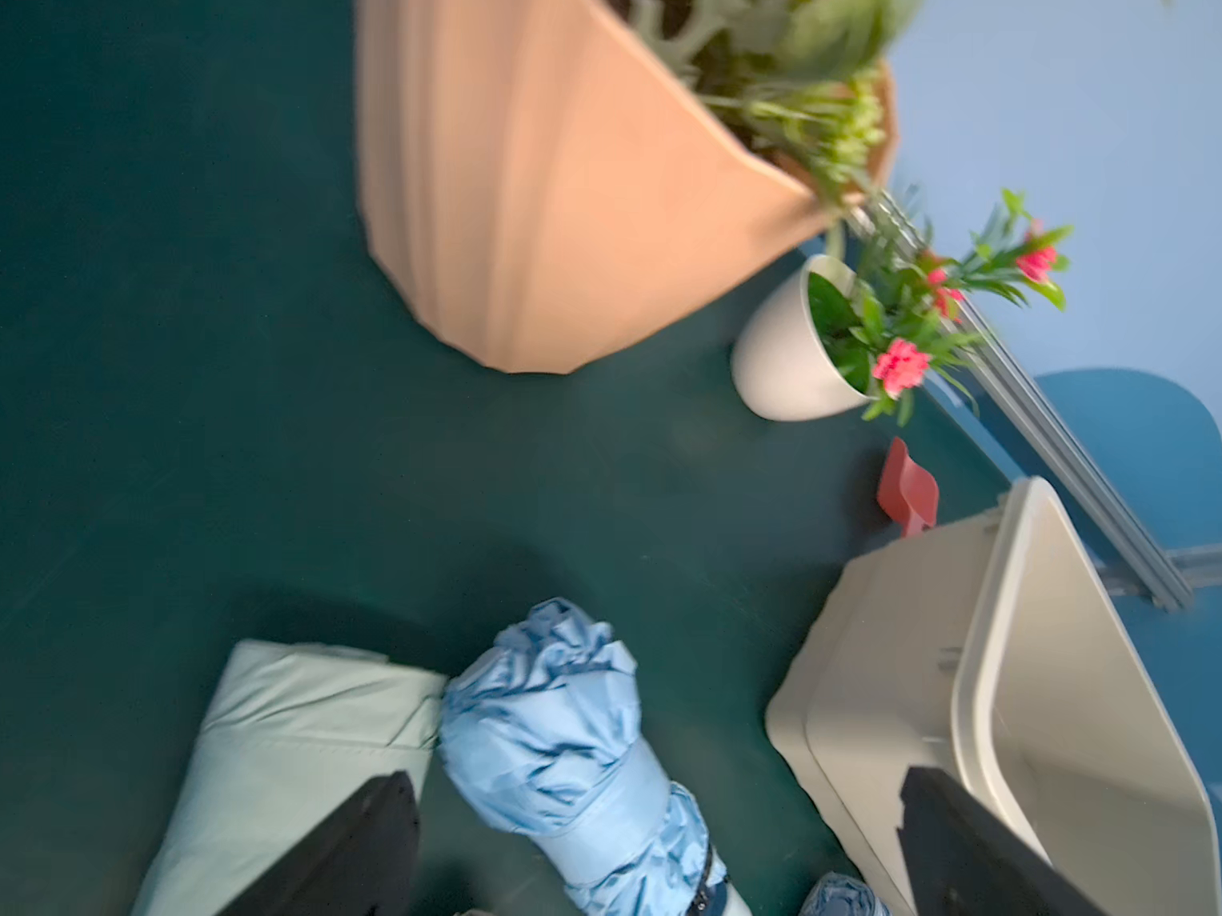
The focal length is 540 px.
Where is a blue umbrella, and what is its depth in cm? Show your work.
Pixel: (556, 770)
Edges: (491, 825), (652, 753)
Size in the image = sqrt((652 - 491)**2 + (825 - 753)**2) = 176 px
Real size ~ 6.6 cm
Depth = focal length * real size / size in the image = 540 * 6.6 / 176 = 20.2 cm
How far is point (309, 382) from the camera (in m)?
0.225
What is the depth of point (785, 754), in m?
0.320
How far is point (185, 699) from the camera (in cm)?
18.1
